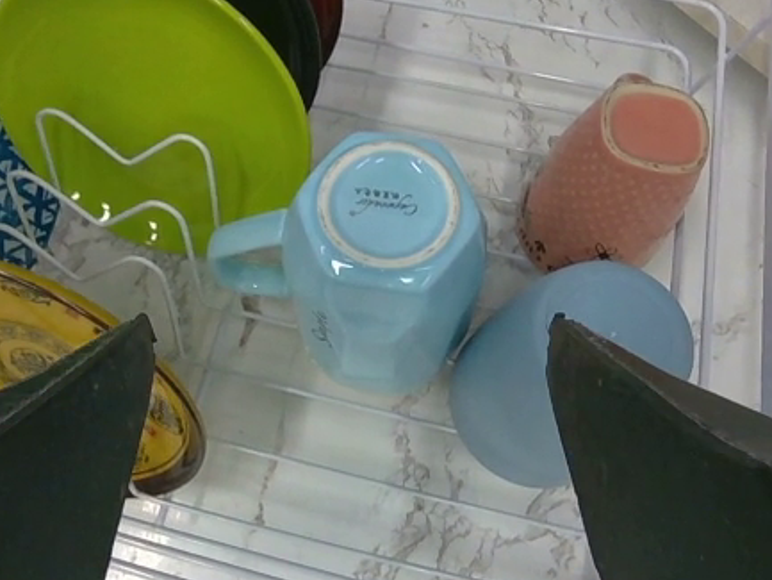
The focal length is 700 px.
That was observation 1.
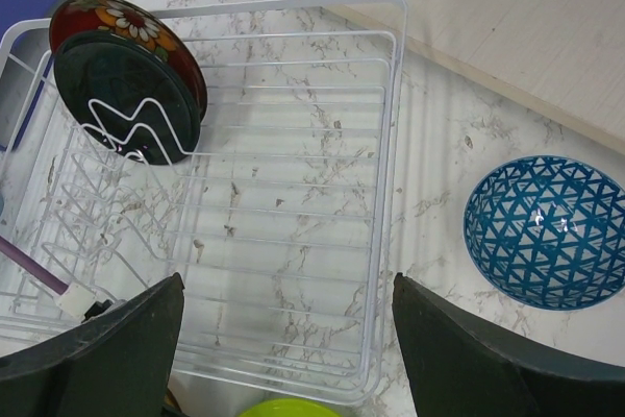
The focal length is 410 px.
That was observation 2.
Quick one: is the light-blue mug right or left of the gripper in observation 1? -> Right
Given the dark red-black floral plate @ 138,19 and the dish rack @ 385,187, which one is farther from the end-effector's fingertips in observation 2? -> The dark red-black floral plate
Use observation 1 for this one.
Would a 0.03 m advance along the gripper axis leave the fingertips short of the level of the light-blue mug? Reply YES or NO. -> YES
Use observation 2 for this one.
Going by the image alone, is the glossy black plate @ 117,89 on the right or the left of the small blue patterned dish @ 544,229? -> Left
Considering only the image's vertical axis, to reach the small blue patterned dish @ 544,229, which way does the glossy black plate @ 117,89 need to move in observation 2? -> Down
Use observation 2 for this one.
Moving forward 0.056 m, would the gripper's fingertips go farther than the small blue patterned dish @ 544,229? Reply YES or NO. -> NO
